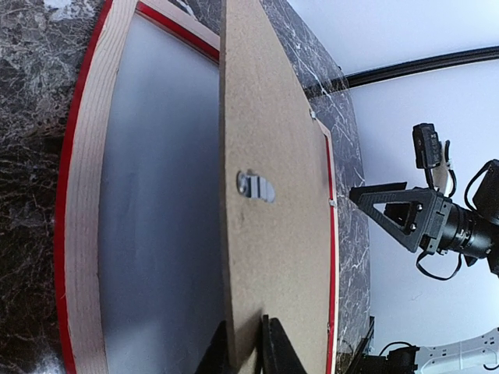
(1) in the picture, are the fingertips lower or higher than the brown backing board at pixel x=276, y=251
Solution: The fingertips are lower in the picture.
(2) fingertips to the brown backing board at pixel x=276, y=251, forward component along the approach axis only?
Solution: I'd say 3.2 centimeters.
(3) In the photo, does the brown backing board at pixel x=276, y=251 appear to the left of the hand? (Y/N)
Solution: N
